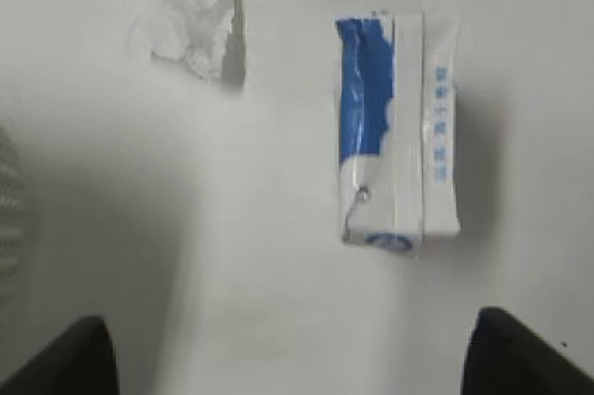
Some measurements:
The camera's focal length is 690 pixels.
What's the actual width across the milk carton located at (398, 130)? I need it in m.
0.029 metres
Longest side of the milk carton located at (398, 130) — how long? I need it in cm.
6.1 centimetres
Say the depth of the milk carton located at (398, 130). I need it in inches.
6.9 inches
